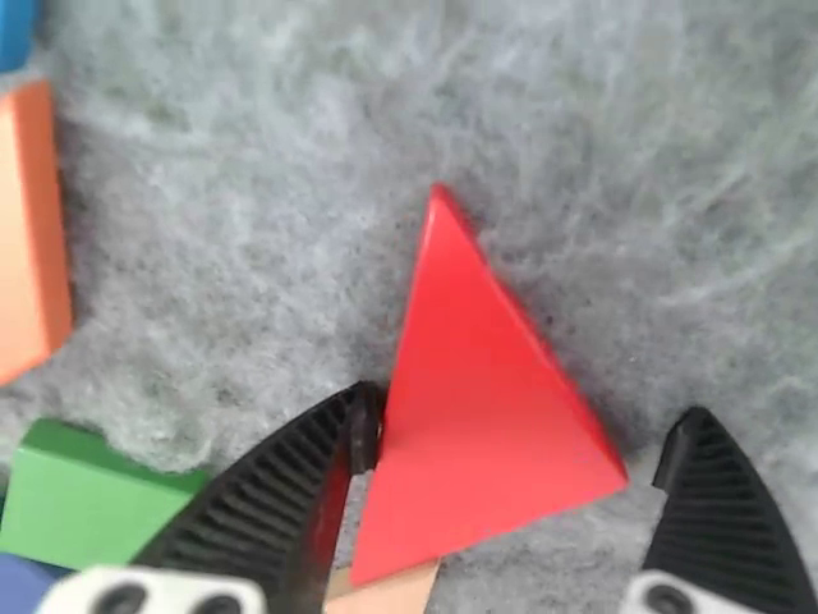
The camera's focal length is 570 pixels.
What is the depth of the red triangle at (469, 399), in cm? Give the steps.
True span ~ 4.1 cm
Opposite edges: (391, 383), (601, 428)
Span in pixels = sqrt((601 - 391)**2 + (428 - 383)**2) = 215 px
Depth = focal length * true span / span in pixels = 570 * 4.1 / 215 = 10.9 cm
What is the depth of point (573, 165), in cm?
9.0
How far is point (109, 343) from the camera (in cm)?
11.2
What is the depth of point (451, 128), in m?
0.088
